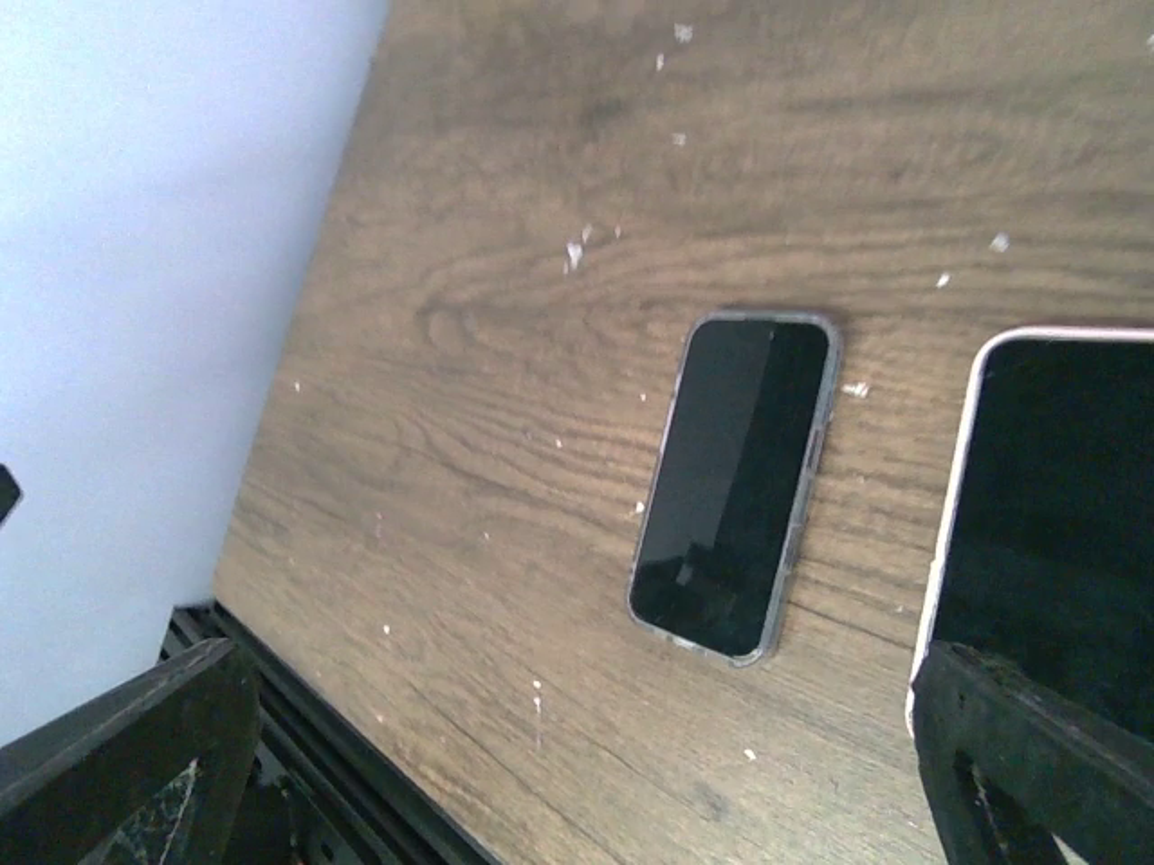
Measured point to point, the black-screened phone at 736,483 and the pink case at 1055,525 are 11.9 cm apart.
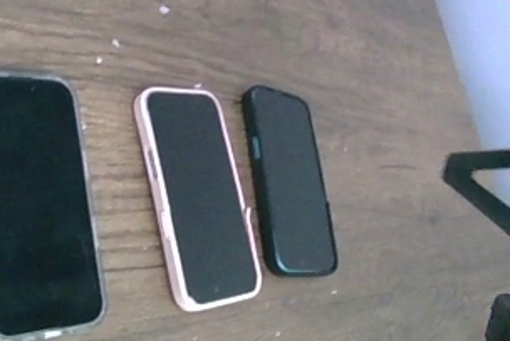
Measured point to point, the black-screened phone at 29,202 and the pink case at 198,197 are 12.7 cm apart.
